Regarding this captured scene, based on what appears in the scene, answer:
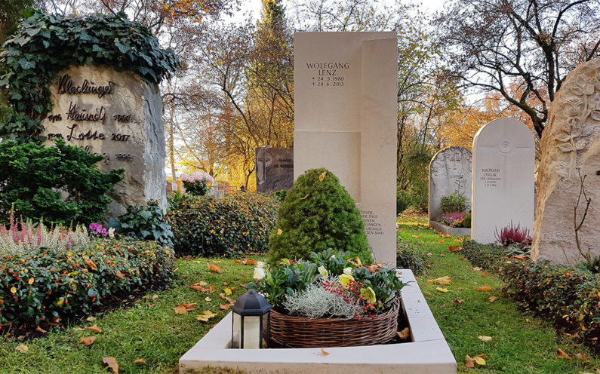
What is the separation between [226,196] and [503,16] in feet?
43.1

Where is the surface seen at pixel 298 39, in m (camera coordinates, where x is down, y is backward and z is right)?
(-1.99, -5.39, -0.02)

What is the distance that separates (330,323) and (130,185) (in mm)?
4880

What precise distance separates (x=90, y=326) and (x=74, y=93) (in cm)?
416

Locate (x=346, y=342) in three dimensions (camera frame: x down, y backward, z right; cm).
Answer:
(92, -237, 27)

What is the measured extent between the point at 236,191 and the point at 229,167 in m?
16.8

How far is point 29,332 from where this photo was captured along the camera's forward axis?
3449 millimetres

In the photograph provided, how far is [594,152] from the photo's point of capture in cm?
481

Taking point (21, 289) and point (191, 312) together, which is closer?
point (21, 289)

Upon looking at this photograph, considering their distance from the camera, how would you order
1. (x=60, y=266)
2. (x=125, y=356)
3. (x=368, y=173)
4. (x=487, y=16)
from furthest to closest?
1. (x=487, y=16)
2. (x=368, y=173)
3. (x=60, y=266)
4. (x=125, y=356)

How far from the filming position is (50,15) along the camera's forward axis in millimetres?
6047

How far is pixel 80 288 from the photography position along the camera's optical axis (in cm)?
385

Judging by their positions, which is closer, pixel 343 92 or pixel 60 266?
pixel 60 266

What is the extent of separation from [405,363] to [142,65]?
5891 mm

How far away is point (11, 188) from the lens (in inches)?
198

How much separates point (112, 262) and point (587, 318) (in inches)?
182

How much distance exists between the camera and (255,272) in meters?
2.65

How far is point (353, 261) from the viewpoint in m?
3.14

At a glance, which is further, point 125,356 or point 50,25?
point 50,25

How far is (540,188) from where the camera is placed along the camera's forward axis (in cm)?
526

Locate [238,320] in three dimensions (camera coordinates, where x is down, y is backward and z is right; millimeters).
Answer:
(780, -2322, -356)

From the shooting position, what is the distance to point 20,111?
6258 millimetres

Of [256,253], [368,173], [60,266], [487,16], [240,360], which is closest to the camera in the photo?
[240,360]
